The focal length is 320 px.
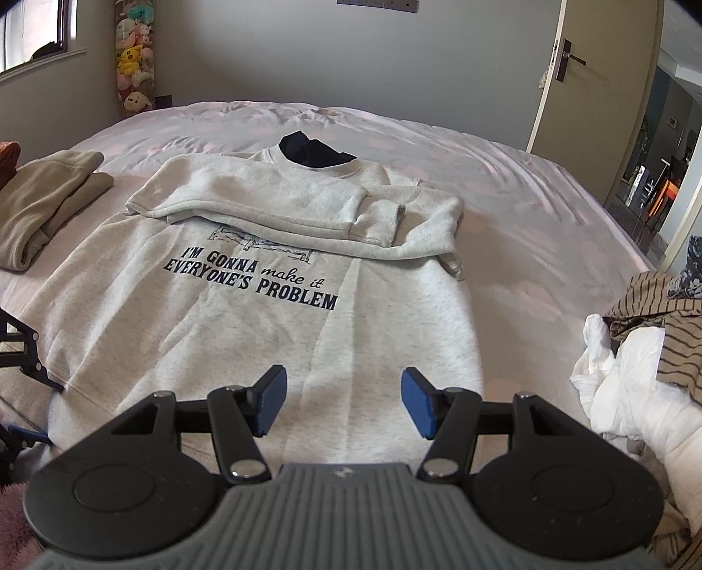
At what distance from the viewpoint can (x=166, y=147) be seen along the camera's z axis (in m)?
0.653

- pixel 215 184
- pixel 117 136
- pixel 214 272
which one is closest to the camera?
pixel 214 272

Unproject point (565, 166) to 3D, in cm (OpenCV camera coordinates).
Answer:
(128.9, -75.6, 150.0)

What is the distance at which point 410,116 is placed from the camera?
5.361ft

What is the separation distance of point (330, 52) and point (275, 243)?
5.433 ft

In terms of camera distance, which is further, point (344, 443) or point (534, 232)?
point (534, 232)

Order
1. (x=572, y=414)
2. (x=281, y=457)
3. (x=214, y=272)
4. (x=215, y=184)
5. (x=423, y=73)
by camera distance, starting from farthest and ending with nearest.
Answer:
(x=423, y=73), (x=215, y=184), (x=214, y=272), (x=572, y=414), (x=281, y=457)

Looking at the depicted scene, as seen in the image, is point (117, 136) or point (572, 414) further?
point (117, 136)

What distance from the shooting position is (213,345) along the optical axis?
0.937 feet

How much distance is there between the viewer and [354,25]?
1.331 m

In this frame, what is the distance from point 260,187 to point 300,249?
0.479ft

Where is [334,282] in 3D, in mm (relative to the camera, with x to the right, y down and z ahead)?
(-12, -14, 365)

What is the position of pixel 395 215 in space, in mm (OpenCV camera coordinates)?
(65, -105, 423)

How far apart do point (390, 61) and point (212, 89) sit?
3.649 feet

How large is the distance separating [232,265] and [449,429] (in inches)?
13.51

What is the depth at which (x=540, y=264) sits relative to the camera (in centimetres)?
44.1

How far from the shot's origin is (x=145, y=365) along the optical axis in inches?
10.27

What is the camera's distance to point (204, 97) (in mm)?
1696

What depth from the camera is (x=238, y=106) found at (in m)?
0.988

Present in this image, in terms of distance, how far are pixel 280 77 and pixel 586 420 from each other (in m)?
2.027

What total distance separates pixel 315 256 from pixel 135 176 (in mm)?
452

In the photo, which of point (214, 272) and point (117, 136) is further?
point (117, 136)

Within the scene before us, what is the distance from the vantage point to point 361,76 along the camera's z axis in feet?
5.002
